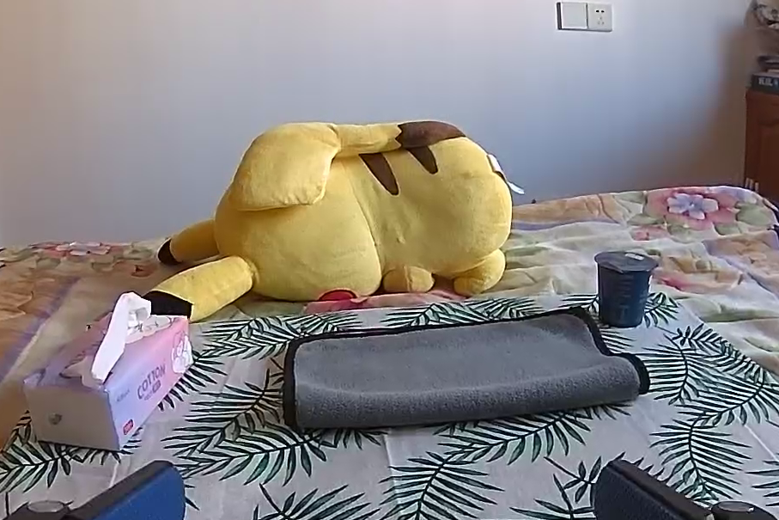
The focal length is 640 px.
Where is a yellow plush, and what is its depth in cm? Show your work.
Position in the image: (372, 231)
Edges: (215, 212), (511, 208)
Size in the image = √((511 - 215)² + (212 - 208)²) = 296 px
Actual size ≈ 37.0 cm
Depth = focal length × actual size / size in the image = 640 × 37.0 / 296 = 80.0 cm
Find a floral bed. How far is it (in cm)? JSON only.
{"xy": [775, 317], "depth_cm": 67.1}
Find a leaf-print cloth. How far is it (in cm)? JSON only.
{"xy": [458, 498], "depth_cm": 39.3}
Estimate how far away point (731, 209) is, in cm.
103.0
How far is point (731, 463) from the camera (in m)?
0.400
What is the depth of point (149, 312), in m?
0.546
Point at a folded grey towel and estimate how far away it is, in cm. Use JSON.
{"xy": [462, 369], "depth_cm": 53.7}
